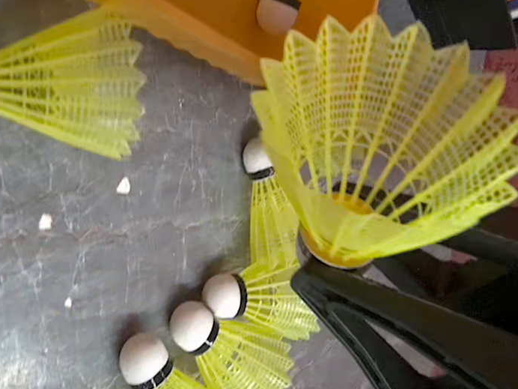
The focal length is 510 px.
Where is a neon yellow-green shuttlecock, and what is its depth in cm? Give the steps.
Location: (391, 133)
Endpoints: (274, 165), (502, 92)
Size in the image = √((502 - 274)² + (165 - 92)²) = 239 px
Real size ≈ 6.0 cm
Depth = focal length × real size / size in the image = 510 × 6.0 / 239 = 12.8 cm
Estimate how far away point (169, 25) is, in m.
0.217
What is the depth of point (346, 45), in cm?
14.3
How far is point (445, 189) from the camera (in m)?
0.130
